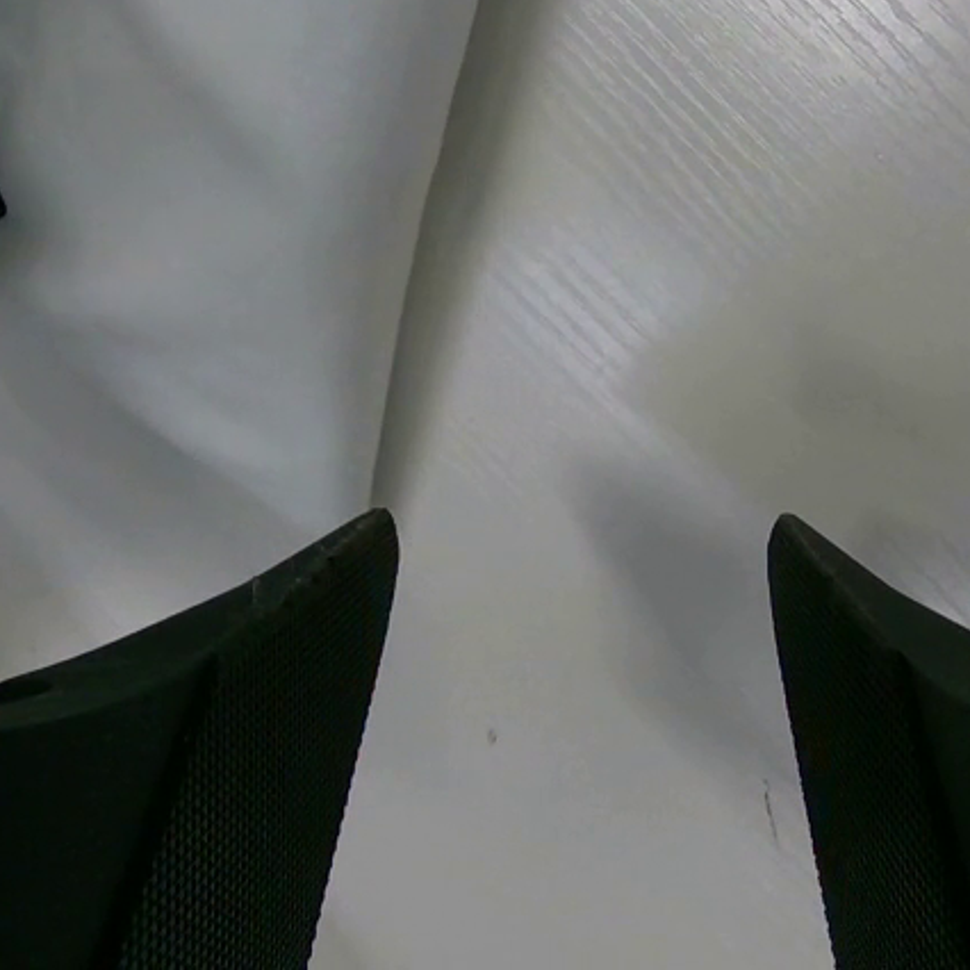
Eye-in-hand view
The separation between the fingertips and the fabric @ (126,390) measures 0.162 m.
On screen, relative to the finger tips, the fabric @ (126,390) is higher.
